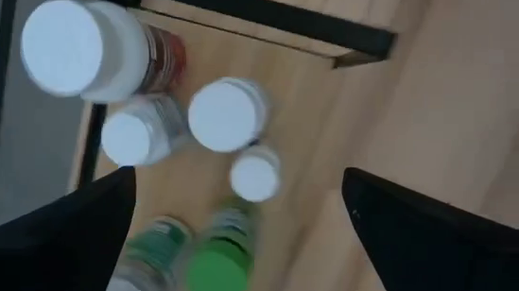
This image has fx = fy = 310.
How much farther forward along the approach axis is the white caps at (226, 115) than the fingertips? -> Approximately 8.0 cm
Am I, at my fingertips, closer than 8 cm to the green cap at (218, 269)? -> No
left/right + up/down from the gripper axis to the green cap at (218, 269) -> 1.0 cm to the left, then 9.8 cm down
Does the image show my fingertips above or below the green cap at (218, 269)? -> Above
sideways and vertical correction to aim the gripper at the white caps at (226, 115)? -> 0.6 cm to the left, then 0.1 cm up
